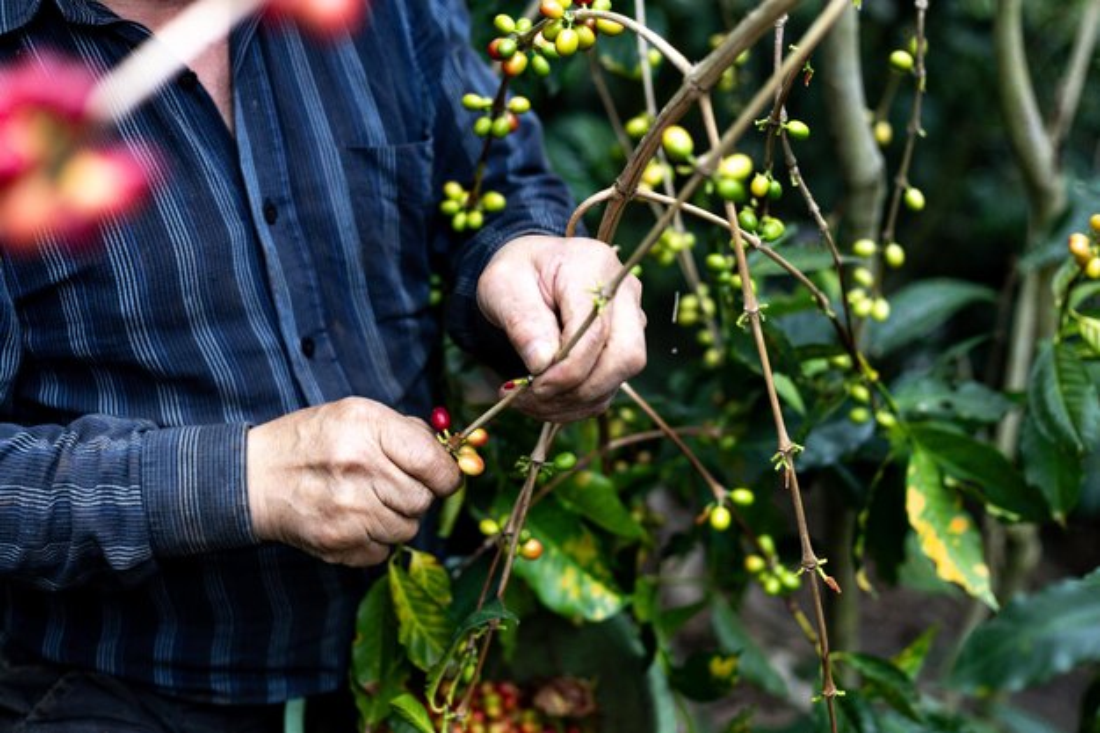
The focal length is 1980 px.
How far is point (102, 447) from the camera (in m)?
1.196
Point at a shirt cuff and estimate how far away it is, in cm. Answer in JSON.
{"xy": [195, 489], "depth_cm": 118.4}
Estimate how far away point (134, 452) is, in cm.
119.4
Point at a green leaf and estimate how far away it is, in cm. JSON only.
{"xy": [946, 528], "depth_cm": 131.9}
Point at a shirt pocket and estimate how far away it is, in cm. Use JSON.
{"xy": [394, 224], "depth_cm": 138.6}
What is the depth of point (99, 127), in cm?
123.6
